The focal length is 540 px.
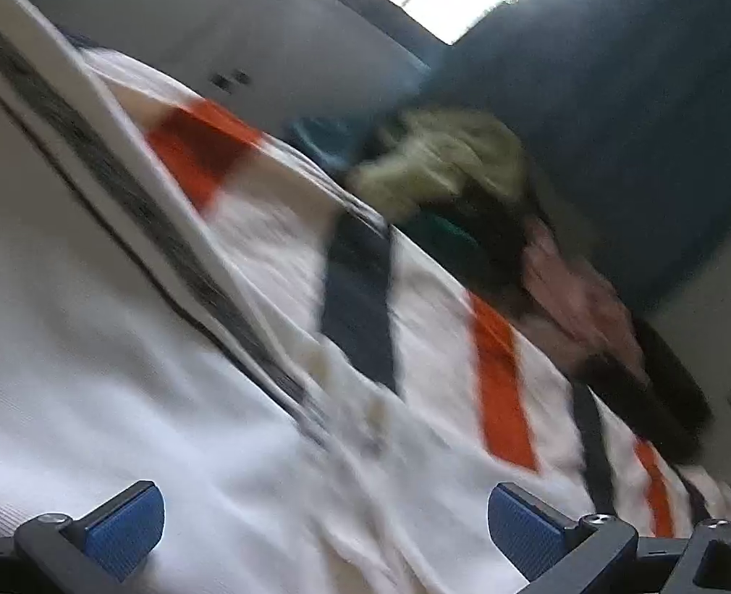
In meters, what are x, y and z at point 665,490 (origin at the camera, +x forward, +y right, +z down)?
(0.762, 0.509, 0.306)

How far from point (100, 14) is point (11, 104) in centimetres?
153.3

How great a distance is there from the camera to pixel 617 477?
66.3cm

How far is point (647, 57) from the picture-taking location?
157.7 centimetres

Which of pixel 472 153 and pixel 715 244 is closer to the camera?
pixel 472 153

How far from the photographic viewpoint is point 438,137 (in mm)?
1448

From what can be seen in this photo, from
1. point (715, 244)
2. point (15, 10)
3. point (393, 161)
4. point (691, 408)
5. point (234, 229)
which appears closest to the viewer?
point (15, 10)

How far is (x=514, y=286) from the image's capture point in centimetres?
143.8

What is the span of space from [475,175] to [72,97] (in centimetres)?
128.3

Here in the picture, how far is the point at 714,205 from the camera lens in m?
1.895

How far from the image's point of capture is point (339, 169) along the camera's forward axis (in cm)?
141.7

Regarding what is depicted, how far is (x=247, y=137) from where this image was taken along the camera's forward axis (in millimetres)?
504

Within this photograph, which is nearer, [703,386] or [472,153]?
[472,153]

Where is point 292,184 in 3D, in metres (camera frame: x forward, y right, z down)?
(0.524, -0.070, -0.112)

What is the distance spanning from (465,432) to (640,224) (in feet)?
5.986

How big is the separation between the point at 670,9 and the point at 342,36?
3.796ft

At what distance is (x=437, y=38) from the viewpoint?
1650mm
